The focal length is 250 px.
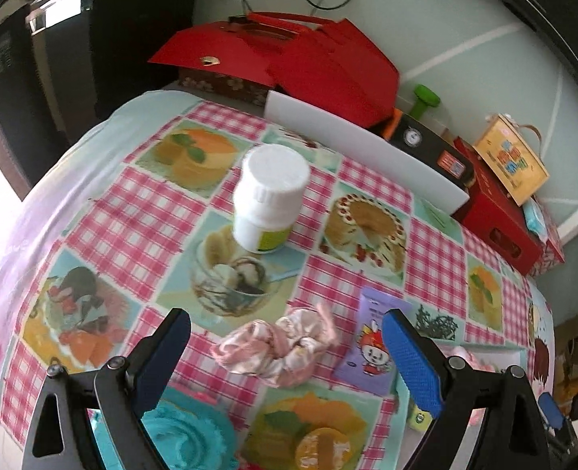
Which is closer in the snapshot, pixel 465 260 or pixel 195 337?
pixel 195 337

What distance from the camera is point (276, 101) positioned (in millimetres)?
371

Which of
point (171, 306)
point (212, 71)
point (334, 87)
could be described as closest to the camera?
point (171, 306)

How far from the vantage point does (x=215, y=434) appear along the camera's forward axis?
0.090 m

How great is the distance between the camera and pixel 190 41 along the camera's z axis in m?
0.377

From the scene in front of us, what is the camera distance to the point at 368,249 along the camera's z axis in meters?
0.276

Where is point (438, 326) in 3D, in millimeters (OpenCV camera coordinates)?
(182, 110, 246)

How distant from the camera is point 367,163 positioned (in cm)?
39.1

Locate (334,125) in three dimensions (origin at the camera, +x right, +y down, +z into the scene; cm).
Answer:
(7.3, -17.7, 36.7)

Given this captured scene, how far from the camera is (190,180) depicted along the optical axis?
26.2cm

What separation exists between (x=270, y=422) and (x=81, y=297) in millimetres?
204

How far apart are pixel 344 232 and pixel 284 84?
0.877ft

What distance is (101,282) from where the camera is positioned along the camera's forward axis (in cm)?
17.8

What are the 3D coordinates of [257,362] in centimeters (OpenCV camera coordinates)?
(-2.3, 9.2, 16.2)

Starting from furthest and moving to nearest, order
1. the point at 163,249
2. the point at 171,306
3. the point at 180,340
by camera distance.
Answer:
the point at 163,249 > the point at 171,306 > the point at 180,340

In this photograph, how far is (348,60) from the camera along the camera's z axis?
334 mm

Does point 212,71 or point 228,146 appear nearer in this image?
point 228,146

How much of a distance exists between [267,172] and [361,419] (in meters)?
0.228

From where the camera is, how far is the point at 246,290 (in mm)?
220

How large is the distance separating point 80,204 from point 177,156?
13.4 cm

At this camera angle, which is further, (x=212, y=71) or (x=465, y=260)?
(x=212, y=71)

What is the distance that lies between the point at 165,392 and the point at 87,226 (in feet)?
0.658

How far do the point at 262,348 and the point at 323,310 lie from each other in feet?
0.204
